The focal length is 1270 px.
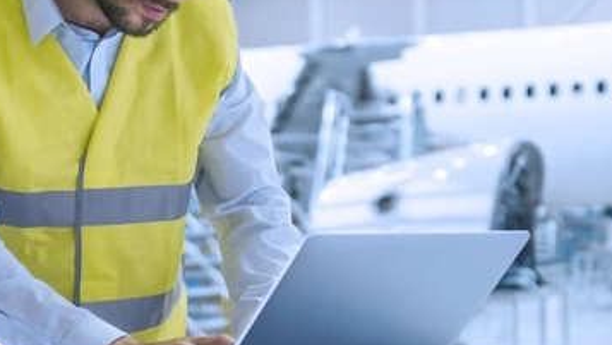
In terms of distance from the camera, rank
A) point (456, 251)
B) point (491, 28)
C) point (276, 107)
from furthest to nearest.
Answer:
point (491, 28), point (276, 107), point (456, 251)

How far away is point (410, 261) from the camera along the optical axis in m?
1.75

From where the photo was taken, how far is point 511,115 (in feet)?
56.6

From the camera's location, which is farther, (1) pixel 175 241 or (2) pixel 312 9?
(2) pixel 312 9

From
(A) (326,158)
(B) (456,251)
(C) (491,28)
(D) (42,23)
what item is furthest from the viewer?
(C) (491,28)

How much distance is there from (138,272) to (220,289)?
6398 mm

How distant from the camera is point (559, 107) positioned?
16919 millimetres

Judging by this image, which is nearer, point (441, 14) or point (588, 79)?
point (588, 79)

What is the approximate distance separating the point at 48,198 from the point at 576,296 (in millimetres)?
17439

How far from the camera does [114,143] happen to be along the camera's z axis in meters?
2.57

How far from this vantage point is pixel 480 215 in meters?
8.86

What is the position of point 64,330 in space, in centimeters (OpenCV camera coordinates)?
(-42, 27, 219)

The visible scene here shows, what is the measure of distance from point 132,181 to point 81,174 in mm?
124

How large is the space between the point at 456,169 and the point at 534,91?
8.19m

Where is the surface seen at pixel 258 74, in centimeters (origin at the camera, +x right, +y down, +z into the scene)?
(-71, -145, 1882)

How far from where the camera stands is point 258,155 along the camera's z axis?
112 inches

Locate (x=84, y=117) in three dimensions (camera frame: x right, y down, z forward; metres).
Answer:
(-0.44, -0.11, 2.53)

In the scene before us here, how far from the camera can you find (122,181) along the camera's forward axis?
8.54ft

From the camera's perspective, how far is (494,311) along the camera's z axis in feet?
55.0

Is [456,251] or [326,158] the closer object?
[456,251]

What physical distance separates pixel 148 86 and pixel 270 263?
444 millimetres

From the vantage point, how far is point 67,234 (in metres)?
2.57

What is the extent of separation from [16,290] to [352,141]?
45.4ft
